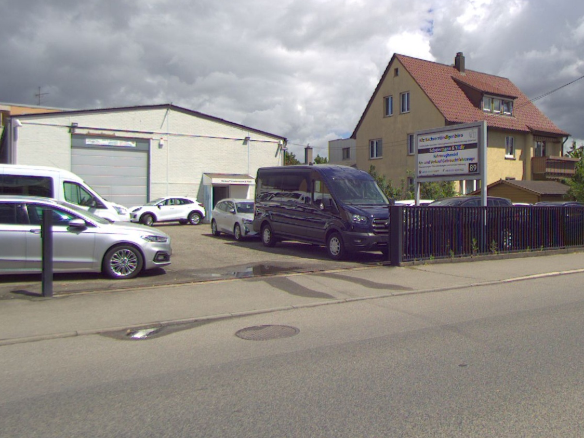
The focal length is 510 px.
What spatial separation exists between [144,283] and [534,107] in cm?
3662

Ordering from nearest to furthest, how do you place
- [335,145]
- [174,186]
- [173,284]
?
[173,284] → [174,186] → [335,145]

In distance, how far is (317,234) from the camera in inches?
532

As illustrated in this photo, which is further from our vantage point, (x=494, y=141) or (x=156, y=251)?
(x=494, y=141)

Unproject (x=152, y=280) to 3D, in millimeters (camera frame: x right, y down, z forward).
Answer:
(-2419, 1030, 9275)

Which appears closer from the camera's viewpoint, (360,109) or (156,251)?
(156,251)

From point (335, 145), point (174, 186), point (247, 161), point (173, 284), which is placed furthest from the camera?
point (335, 145)

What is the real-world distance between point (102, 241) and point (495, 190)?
19.8 m

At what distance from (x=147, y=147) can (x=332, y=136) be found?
51.3m

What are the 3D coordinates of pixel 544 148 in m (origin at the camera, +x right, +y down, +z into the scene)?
(18.51, -4.93, 35.84)

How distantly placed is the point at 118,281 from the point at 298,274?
3.23m

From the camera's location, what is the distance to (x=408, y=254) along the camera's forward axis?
39.2 feet

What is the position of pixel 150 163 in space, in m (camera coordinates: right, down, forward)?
(-7.89, -3.04, 29.62)

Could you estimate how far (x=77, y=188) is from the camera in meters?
17.3

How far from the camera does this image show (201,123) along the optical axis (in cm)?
3095

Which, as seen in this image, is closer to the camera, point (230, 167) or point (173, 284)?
point (173, 284)

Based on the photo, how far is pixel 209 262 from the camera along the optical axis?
1170cm

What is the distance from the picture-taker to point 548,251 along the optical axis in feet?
46.8

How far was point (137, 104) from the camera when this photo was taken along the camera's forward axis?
29134 mm

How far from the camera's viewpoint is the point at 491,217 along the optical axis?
1340cm

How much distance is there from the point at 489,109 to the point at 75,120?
2549 centimetres

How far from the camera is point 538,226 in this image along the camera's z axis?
1474 cm

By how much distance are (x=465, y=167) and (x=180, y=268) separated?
28.3 ft
